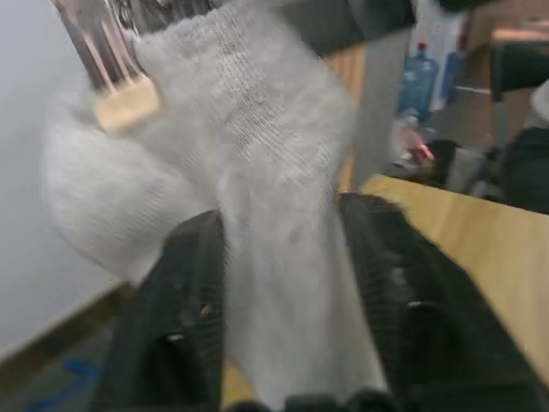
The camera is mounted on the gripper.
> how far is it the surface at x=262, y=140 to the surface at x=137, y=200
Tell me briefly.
Estimated: 0.035 meters.
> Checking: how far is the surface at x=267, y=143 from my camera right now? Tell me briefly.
Looks like 0.111 meters.
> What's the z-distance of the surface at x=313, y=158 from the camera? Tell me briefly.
Somewhere near 0.107 meters.
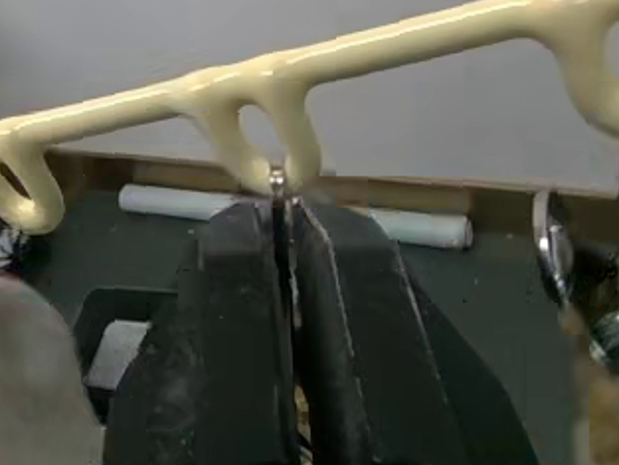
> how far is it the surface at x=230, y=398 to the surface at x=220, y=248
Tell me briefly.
Estimated: 0.021 meters.
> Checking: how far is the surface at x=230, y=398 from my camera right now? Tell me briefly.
Looks like 0.065 meters.
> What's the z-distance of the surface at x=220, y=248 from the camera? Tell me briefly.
Somewhere near 0.082 meters.
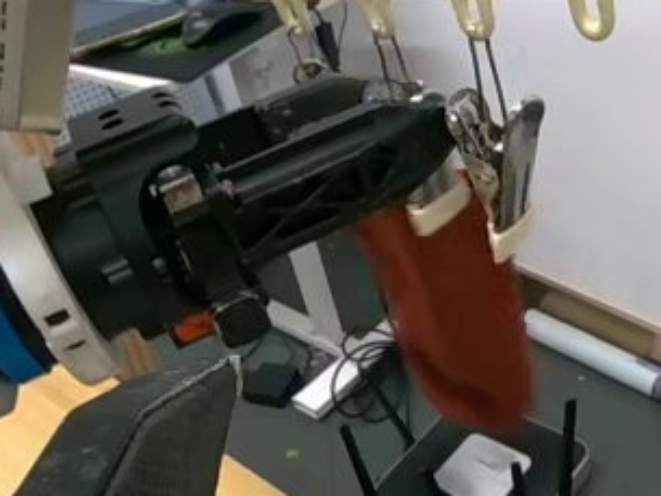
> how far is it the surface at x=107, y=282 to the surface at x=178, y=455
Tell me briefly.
Estimated: 0.138 meters.
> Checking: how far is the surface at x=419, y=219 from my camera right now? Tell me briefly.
Looks like 0.253 meters.
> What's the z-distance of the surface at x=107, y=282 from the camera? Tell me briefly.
Somewhere near 0.219 meters.
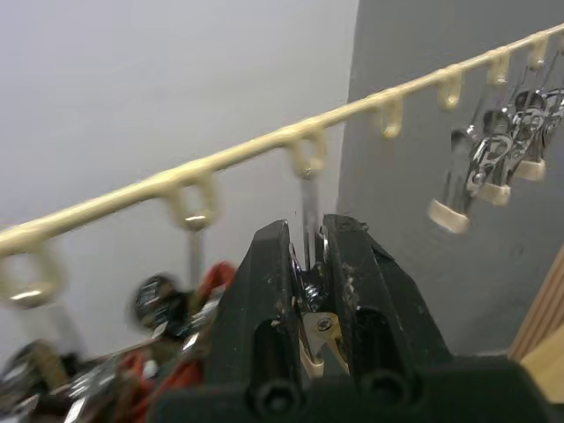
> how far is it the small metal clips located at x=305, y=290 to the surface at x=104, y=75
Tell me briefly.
Estimated: 0.744 meters.
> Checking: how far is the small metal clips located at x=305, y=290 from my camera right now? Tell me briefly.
Looks like 0.089 meters.
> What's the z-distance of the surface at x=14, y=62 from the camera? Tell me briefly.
Somewhere near 0.608 meters.
